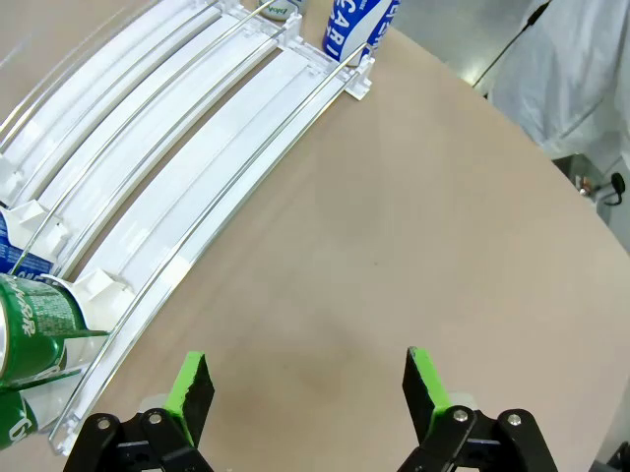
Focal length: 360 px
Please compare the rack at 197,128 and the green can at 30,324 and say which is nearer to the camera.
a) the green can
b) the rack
a) the green can

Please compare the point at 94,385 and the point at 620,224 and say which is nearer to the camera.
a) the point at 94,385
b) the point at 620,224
a) the point at 94,385

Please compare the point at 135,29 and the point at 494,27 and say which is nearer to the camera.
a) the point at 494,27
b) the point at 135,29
b) the point at 135,29

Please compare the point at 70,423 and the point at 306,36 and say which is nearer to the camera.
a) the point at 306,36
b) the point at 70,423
b) the point at 70,423

